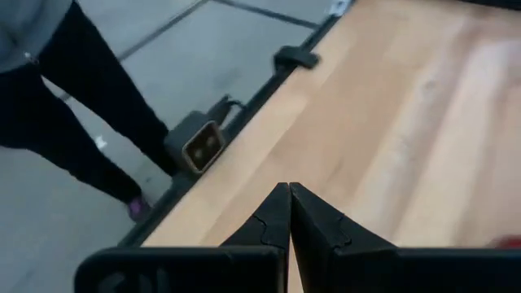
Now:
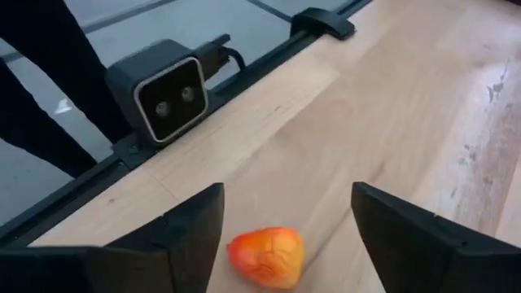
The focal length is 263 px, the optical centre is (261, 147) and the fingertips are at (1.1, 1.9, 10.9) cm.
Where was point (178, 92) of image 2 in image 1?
[205, 141]
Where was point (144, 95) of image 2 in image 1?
[188, 149]
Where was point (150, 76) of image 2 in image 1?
[189, 138]
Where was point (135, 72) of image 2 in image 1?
[181, 139]
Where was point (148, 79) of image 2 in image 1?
[188, 140]
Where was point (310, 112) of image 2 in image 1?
[291, 133]
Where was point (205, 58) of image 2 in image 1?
[217, 115]
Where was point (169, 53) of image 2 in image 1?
[196, 121]
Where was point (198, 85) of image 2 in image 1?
[215, 135]
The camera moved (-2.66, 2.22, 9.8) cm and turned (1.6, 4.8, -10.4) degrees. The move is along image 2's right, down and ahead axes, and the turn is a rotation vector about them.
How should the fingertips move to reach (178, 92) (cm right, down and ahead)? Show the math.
In image 1: (205, 141)
Lens distortion: small
With the camera's turn undone = (205, 141) rotated by (-1.6, -4.8, 10.4) degrees = (183, 136)
Disparity in y = 136 - 92 = 44 px
Pixels from centre = 136 - 147 = -11 px
Depth = (focal length * move down - pixels from centre * move ahead) / disparity = (263 * 2.22 - (-11) * 9.8) / 44 = (583.86 - (-107.8)) / 44 = 691.66 / 44 = 15.7 cm
Right of the camera = (x - centre x) * depth / focal length = (178 - 261) * 15.7 / 263 = -5.0 cm
Down from the camera = (y - centre y) * depth / focal length = (92 - 147) * 15.7 / 263 = -3.3 cm
Offset = (right, down, depth) - fingertips = (-5.0, -3.3, 15.7) - (1.1, 1.9, 10.9) = (-6.1, -5.2, 4.8) cm
Between the fingers? no
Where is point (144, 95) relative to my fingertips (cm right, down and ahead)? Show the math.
In image 1: (188, 149)
Lens distortion: small
With the camera's turn undone = (188, 149) rotated by (-1.6, -4.8, 10.4) degrees = (164, 141)
Disparity in y = 141 - 95 = 46 px
Pixels from centre = 141 - 147 = -6 px
Depth = (focal length * move down - pixels from centre * move ahead) / disparity = (263 * 2.22 - (-6) * 9.8) / 46 = (583.86 - (-58.8)) / 46 = 642.66 / 46 = 14.0 cm
Right of the camera = (x - centre x) * depth / focal length = (144 - 261) * 14.0 / 263 = -6.2 cm
Down from the camera = (y - centre y) * depth / focal length = (95 - 147) * 14.0 / 263 = -2.8 cm
Offset = (right, down, depth) - fingertips = (-6.2, -2.8, 14.0) - (1.1, 1.9, 10.9) = (-7.3, -4.7, 3.1) cm
Between the fingers? no
